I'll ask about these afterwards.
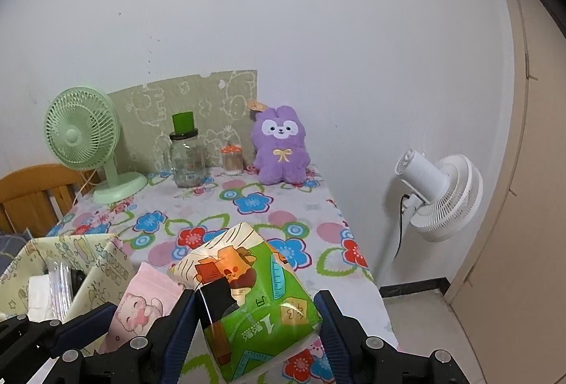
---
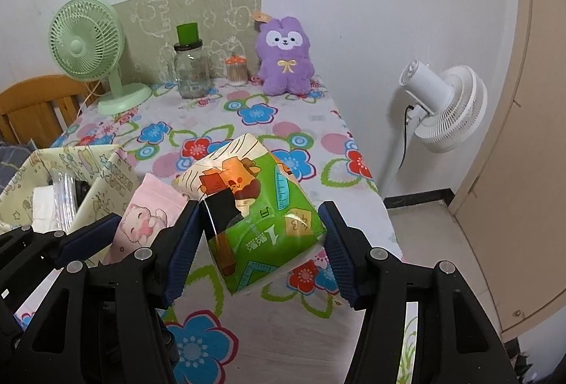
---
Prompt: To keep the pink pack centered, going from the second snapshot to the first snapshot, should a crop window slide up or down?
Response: down

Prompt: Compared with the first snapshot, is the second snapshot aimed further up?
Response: no

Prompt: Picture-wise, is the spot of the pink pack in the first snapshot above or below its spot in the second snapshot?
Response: below

